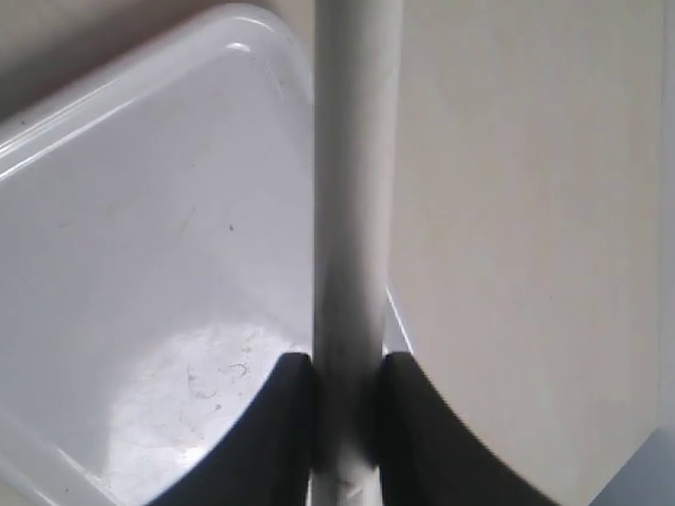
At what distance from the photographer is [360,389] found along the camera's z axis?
0.351ft

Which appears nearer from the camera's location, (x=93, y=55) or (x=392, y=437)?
(x=392, y=437)

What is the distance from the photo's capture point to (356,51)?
3.62 inches

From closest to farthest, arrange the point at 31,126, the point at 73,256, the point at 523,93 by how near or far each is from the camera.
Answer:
the point at 31,126 → the point at 73,256 → the point at 523,93

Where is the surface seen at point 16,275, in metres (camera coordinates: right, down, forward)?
(-0.122, 0.009, 0.227)

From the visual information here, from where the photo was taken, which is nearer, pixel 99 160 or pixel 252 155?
pixel 99 160

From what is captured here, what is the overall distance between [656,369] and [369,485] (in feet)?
2.144

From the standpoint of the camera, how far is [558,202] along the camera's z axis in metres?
0.438

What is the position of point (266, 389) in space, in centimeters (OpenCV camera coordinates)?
(-1.2, 2.3, 9.9)

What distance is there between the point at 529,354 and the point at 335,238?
433 mm

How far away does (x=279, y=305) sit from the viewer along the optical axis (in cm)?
30.9

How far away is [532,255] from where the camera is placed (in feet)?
1.453

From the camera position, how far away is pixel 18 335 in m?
0.236

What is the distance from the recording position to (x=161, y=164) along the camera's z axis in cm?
24.4

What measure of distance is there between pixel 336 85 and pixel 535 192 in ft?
1.149

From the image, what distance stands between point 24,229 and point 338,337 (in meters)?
0.167

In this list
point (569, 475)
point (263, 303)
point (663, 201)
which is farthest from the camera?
point (569, 475)

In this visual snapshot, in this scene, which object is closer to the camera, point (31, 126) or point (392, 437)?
point (392, 437)

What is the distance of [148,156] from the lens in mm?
239

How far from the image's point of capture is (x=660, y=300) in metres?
0.581

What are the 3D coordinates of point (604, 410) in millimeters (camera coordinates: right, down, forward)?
(277, 163, 618)

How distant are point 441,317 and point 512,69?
0.166 metres

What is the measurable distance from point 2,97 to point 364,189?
0.534 ft
